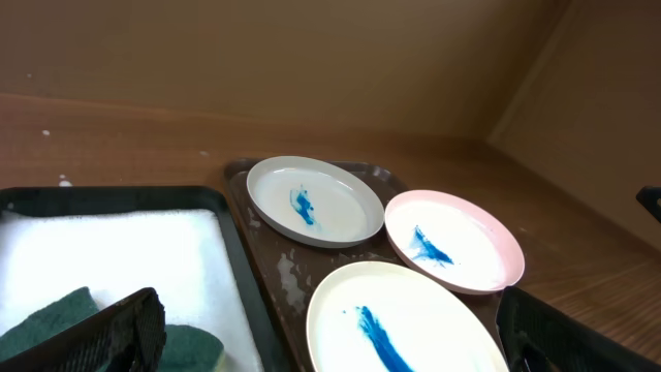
Input: Could you estimate how far the white plate @ (437, 340) is from the fingertips of the gripper in m?
Output: 0.266
